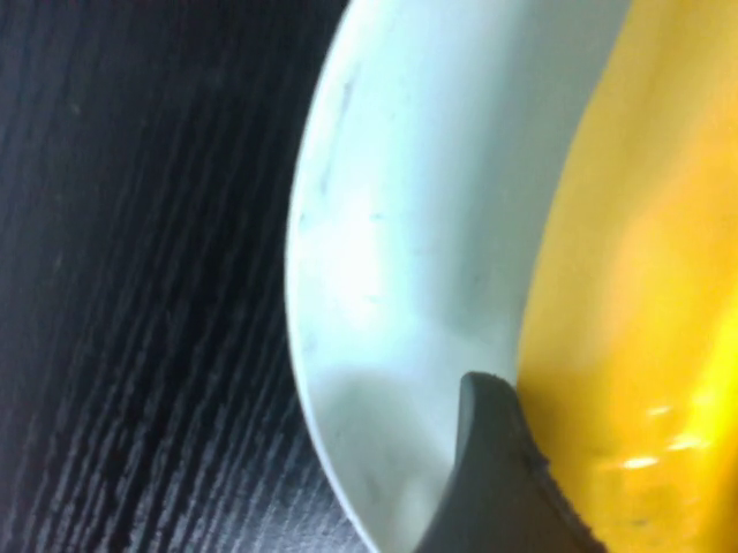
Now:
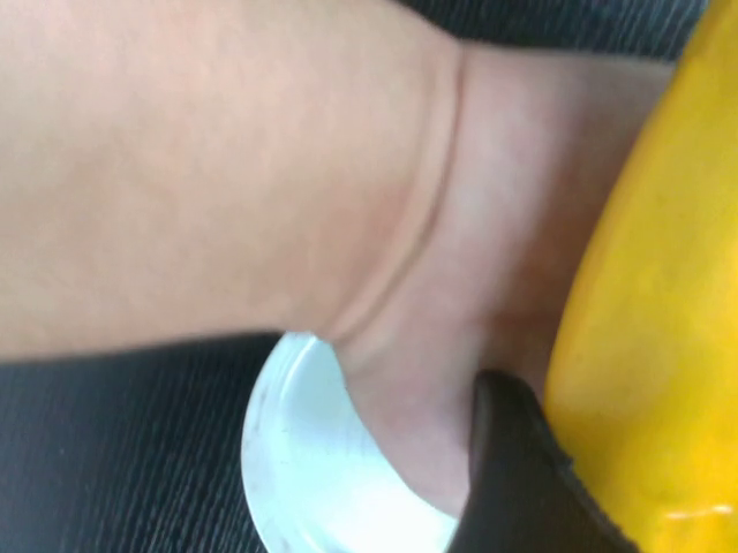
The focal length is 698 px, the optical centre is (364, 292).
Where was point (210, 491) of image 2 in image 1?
[194, 365]
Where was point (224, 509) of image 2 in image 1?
[224, 408]
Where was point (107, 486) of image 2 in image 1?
out of view
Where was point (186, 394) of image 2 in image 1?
[139, 123]
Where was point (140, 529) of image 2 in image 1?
[31, 452]
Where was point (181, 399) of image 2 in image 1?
[127, 135]
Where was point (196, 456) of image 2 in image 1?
[163, 282]
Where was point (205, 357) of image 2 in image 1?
[190, 20]
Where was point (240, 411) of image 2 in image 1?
[273, 168]
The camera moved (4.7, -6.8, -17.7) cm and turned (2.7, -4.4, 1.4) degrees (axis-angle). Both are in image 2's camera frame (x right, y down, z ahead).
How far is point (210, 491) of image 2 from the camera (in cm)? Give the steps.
In image 1: (194, 365)
Lens distortion: small
Without the rotation = (194, 365) rotated by (-2.7, 4.4, -1.4) degrees = (251, 401)
Parallax in y = 401 - 491 = -90 px
Pixels from centre = 401 - 292 = 109 px
Depth = (focal length * move down - pixels from centre * move ahead) / parallax = (698 * (-6.8) - 109 * (-17.7)) / (-90) = (-4746.4 - (-1929.3)) / (-90) = -2817.1 / (-90) = 31.3 cm
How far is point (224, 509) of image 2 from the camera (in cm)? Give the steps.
In image 1: (224, 408)
Lens distortion: small
Without the rotation = (224, 408) rotated by (-2.7, 4.4, -1.4) degrees = (281, 443)
Parallax in y = 443 - 509 = -66 px
Pixels from centre = 443 - 292 = 151 px
Depth = (focal length * move down - pixels from centre * move ahead) / parallax = (698 * (-6.8) - 151 * (-17.7)) / (-66) = (-4746.4 - (-2672.7)) / (-66) = -2073.7 / (-66) = 31.4 cm
